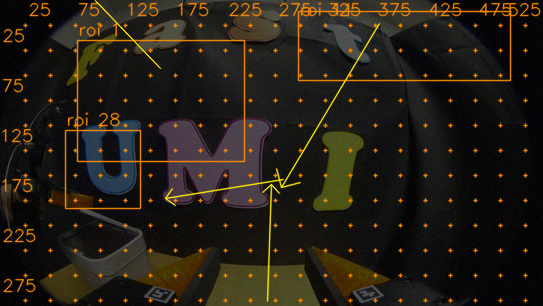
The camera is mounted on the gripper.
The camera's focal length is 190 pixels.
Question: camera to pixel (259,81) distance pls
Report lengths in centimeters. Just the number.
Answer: 53.7

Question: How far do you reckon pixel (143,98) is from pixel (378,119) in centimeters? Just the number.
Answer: 85.3

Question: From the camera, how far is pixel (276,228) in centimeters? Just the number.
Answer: 55.2

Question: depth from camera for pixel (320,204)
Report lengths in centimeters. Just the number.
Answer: 56.8

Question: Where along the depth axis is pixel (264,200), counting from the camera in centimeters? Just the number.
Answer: 53.8

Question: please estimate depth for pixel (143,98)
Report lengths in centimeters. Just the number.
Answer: 48.8

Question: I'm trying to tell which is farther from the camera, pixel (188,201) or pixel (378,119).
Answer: pixel (378,119)

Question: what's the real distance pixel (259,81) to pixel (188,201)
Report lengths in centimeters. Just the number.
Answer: 48.7

